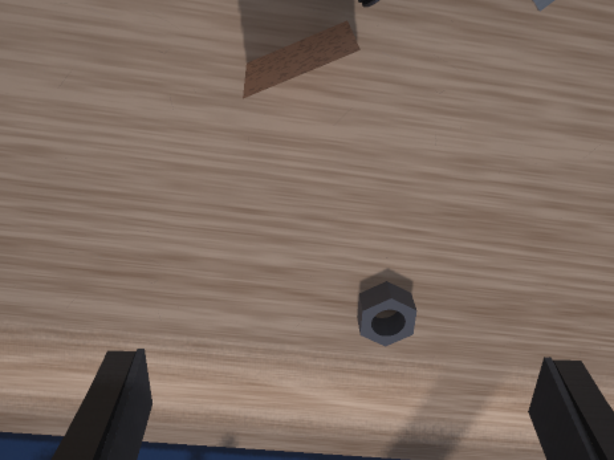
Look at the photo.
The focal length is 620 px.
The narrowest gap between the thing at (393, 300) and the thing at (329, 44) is 6.5 inches.
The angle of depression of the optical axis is 58°.
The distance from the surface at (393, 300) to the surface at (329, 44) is 7.4 inches.
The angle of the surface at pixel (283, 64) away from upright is 0°.
